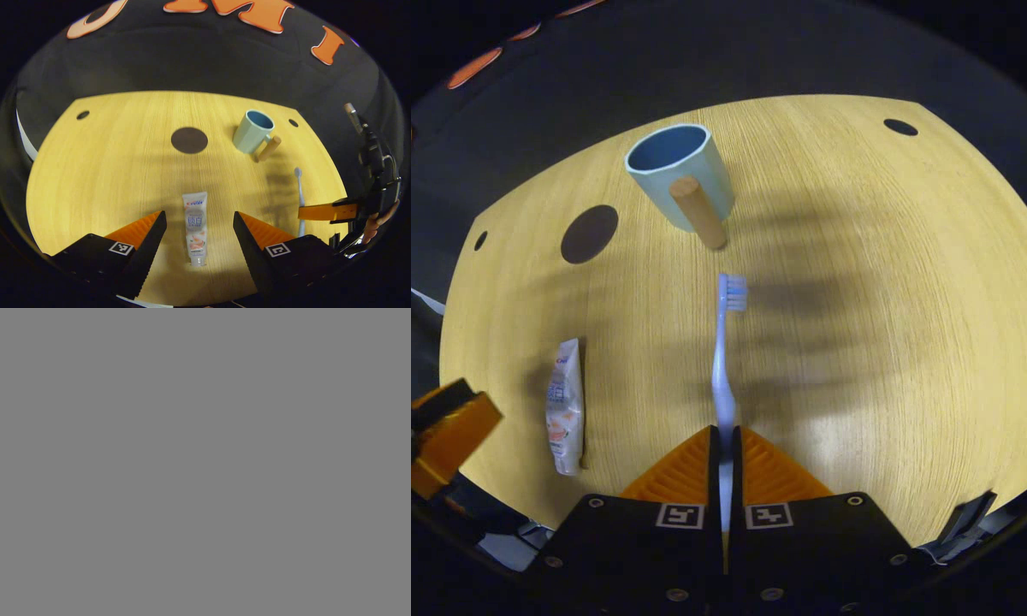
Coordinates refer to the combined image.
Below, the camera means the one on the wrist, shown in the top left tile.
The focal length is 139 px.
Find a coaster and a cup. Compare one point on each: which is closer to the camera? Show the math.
Coaster: at (188, 140), depth ≈ 32.2 cm
Cup: at (251, 130), depth ≈ 27.0 cm
Depths: 27.0 < 32.2
Closer: cup
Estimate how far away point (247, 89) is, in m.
0.461
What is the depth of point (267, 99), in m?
0.504
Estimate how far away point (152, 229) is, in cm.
10.5
